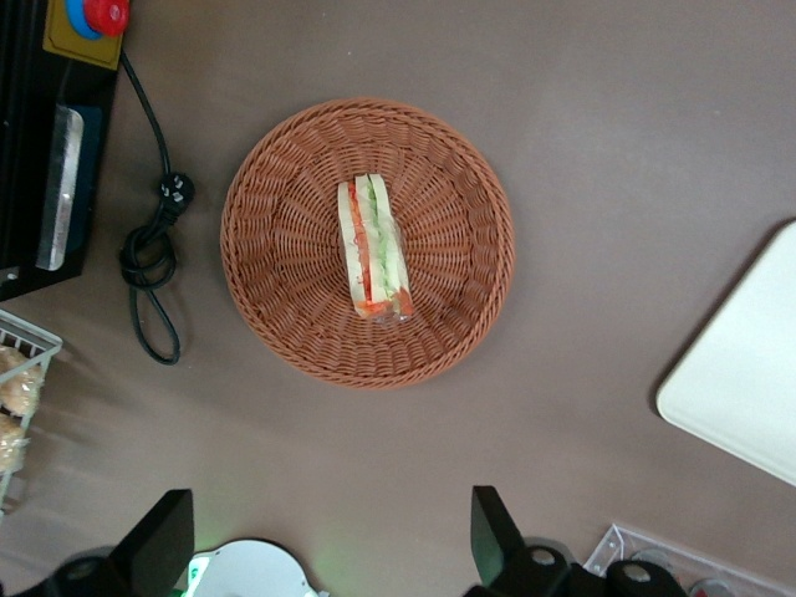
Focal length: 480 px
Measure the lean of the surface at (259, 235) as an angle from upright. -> roughly 33°
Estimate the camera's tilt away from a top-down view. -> roughly 17°
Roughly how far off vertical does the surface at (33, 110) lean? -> roughly 5°
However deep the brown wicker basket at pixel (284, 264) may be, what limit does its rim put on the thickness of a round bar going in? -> roughly 0.27 m
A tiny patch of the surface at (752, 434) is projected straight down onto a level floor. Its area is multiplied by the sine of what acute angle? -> roughly 90°
